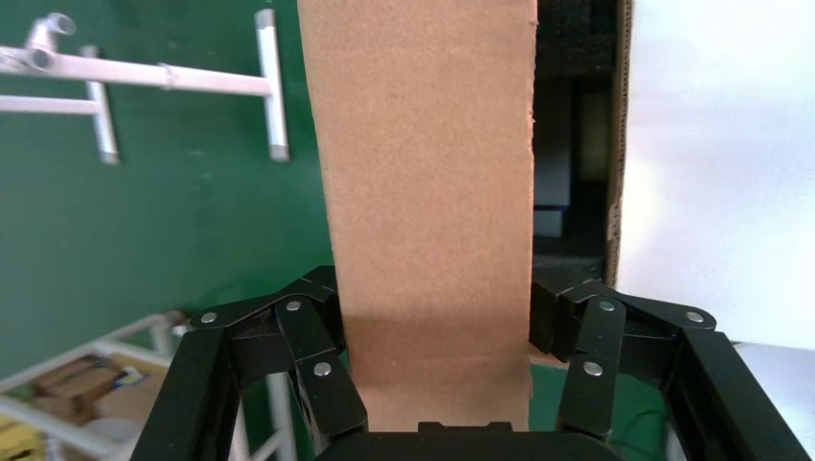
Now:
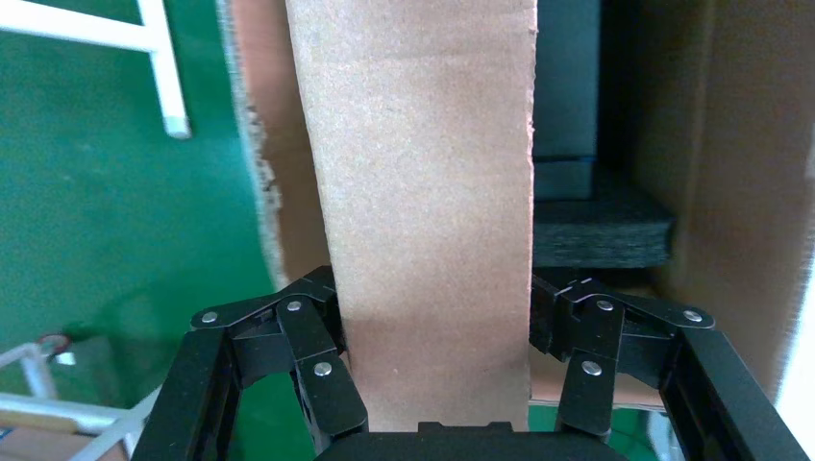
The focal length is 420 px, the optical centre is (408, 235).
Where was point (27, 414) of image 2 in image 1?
[156, 365]
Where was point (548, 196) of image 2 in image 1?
hidden
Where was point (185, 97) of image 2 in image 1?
[286, 130]
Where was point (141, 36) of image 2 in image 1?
[258, 85]
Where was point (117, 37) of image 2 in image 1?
[242, 87]
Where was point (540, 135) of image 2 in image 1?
hidden
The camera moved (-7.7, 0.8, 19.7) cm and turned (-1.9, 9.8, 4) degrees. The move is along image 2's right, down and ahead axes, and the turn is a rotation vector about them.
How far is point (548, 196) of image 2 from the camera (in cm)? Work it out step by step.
In image 1: hidden, so can't triangulate
Depth by eye ≈ 43.2 cm
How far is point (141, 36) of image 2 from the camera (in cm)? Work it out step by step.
In image 1: (258, 85)
Lens distortion: small
Without the rotation = (258, 85) rotated by (1.9, -9.8, -4) degrees = (156, 70)
Shift in y = 70 - 36 = 34 px
Pixels from centre = 70 - 235 = -165 px
Depth = (focal length · move down - pixels from centre · move ahead) / shift = (420 · 0.8 - (-165) · 19.7) / 34 = (336 - (-3250.5)) / 34 = 3586.5 / 34 = 105.5 cm
